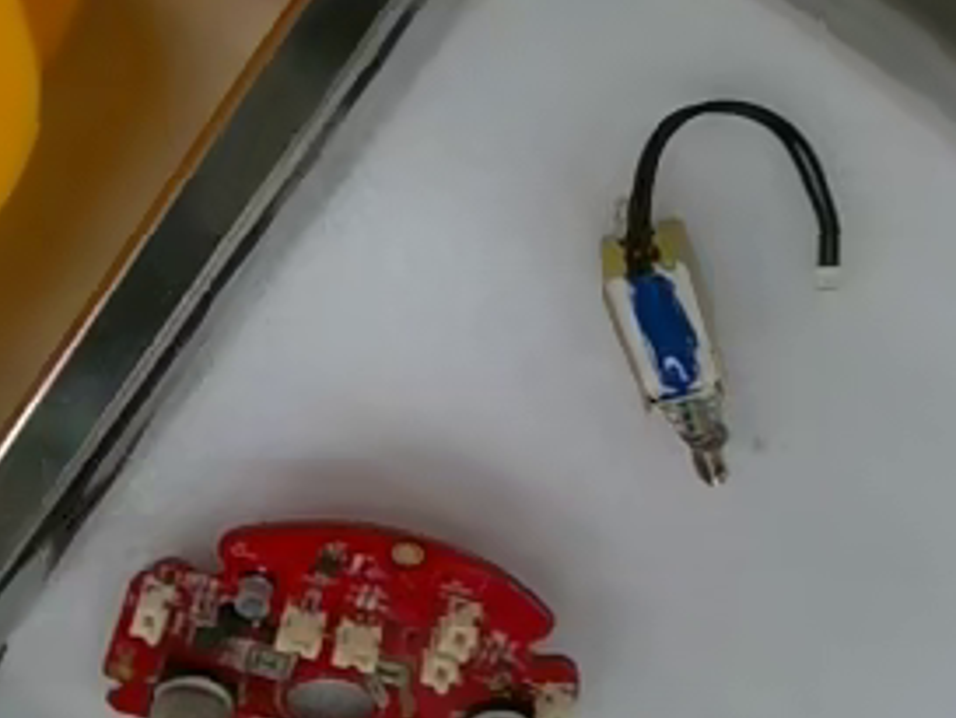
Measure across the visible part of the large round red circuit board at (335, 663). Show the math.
Real span: about 9.2 cm
Endpoints: (106, 663), (572, 663)
Apparent span = 572 - 106 = 466 px
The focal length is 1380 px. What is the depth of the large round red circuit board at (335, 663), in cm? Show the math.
Distance = focal length * real span / apparent span = 1380 * 9.2 / 466 = 27.2 cm
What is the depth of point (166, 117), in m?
0.231
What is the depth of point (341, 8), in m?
0.193
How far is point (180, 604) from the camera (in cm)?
26.0
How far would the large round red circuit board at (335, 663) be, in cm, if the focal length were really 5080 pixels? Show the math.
Distance = focal length * real span / apparent span = 5080 * 9.2 / 466 = 100.3 cm
